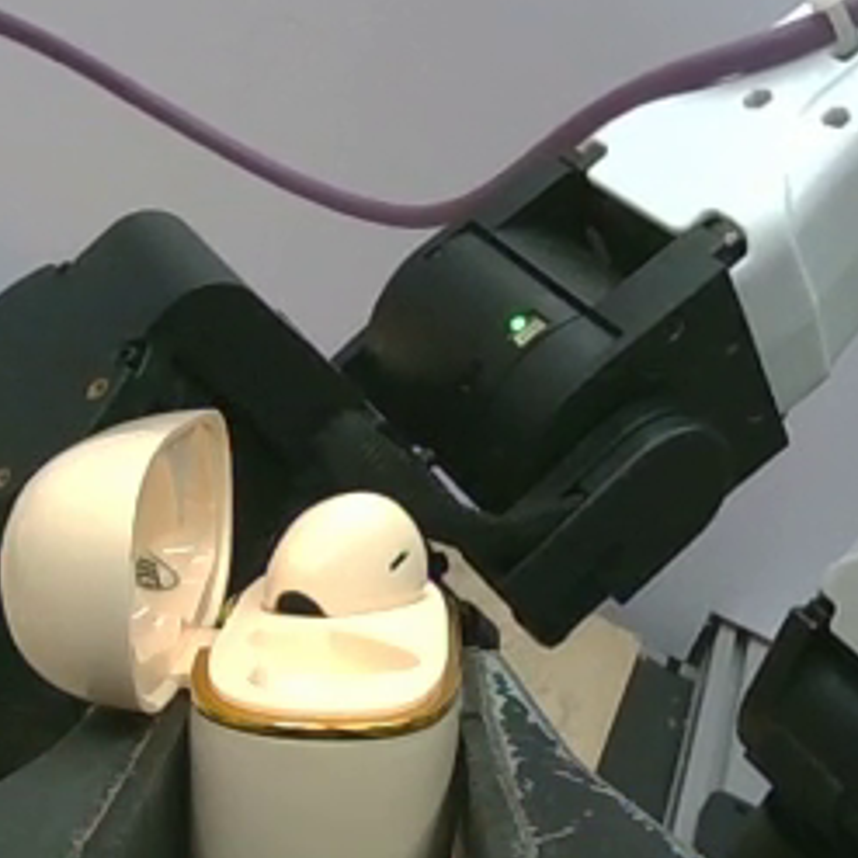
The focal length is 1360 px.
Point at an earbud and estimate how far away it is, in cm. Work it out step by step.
Location: (352, 554)
Edge pixels: (272, 555), (425, 555)
Span in pixels = 425 − 272 = 153 px
Real span ≈ 1.5 cm
Depth = focal length × real span / span in pixels = 1360 × 1.5 / 153 = 13.3 cm
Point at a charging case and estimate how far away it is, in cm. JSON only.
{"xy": [321, 713], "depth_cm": 10.3}
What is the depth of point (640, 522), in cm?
26.6
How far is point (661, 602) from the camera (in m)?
0.798
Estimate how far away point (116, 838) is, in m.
0.090
